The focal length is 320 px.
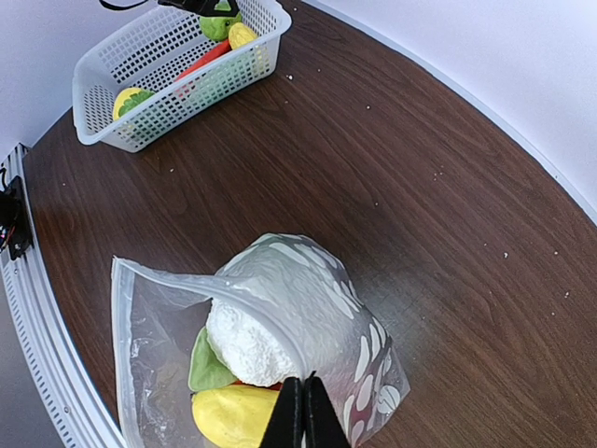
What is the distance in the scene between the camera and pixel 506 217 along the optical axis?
0.36 metres

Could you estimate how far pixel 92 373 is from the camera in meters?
0.35

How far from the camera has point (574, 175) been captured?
0.35 metres

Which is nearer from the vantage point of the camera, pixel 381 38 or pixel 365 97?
pixel 365 97

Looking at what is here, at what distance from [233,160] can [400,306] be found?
0.958 feet

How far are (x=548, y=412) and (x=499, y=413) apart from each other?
0.08 metres

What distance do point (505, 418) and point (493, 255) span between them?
8.13 inches

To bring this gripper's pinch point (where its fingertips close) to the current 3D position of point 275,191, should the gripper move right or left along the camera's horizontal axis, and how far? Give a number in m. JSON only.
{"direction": "left", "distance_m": 0.037}

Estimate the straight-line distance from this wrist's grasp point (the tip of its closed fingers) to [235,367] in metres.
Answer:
0.12

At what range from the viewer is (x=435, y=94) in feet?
1.43

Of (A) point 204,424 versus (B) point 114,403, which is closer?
(A) point 204,424

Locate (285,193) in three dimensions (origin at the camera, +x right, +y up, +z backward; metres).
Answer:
(-0.022, 0.036, -0.405)

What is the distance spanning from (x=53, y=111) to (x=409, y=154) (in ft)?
2.51

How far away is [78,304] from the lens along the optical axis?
0.38 meters

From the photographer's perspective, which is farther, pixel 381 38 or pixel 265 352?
pixel 381 38

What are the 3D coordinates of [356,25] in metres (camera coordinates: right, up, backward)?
(0.101, 0.370, -0.513)

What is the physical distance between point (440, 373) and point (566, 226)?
0.907 ft

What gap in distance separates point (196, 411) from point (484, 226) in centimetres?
37.4

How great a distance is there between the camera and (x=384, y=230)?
37.3 centimetres

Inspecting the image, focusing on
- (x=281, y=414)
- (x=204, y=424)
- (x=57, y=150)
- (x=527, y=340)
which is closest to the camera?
(x=281, y=414)

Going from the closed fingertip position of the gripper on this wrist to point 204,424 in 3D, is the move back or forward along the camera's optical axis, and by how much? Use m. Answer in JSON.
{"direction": "forward", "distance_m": 0.093}

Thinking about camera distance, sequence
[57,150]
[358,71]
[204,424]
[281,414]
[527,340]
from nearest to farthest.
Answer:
1. [281,414]
2. [204,424]
3. [527,340]
4. [358,71]
5. [57,150]

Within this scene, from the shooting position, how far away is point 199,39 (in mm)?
536

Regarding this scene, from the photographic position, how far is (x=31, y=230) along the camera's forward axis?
0.45 meters

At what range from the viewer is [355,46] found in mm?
490

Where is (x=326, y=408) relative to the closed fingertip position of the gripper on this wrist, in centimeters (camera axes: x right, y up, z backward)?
(0.4, 0.7, 2.0)

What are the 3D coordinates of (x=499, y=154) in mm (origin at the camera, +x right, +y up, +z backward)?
(284, 98, -390)
